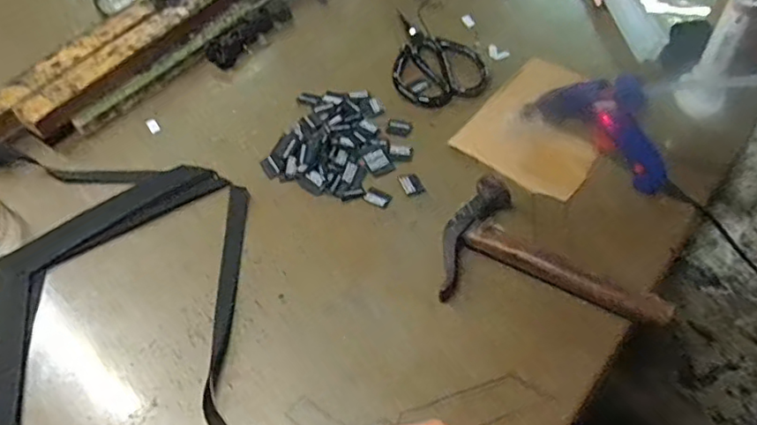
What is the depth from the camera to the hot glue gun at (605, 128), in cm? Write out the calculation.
Edge pixels: (538, 97), (667, 188)
Actual span across the view ~ 14.7 cm
Apparent span = sqrt((667 - 538)**2 + (188 - 97)**2) = 158 px
Focal length ~ 580 px
Depth = focal length * actual span / apparent span = 580 * 14.7 / 158 = 54.0 cm
